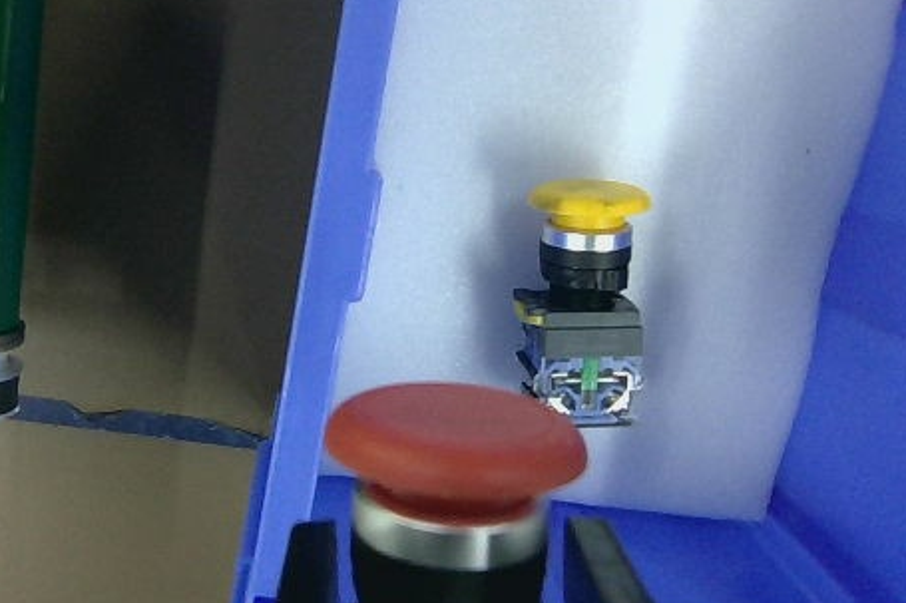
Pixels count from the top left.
The real-world distance between the red-capped button at (458, 450) and the yellow-capped button at (586, 205) is approximately 0.162 m.
The longest side of the yellow-capped button at (586, 205) is approximately 0.037 m.
Of the red-capped button at (458, 450) and the yellow-capped button at (586, 205), nearest the camera position is the red-capped button.
Judging from the image, the red-capped button at (458, 450) is about 0.040 m long.
